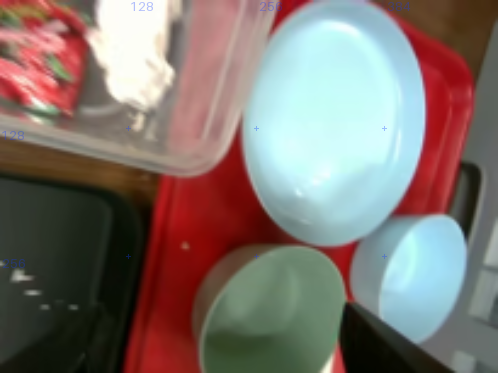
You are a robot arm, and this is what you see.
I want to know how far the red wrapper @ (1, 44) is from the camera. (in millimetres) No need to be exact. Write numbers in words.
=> one hundred seventy-one millimetres
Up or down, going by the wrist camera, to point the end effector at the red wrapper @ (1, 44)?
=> up
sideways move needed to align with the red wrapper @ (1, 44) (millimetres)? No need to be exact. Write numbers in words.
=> left by one hundred eleven millimetres
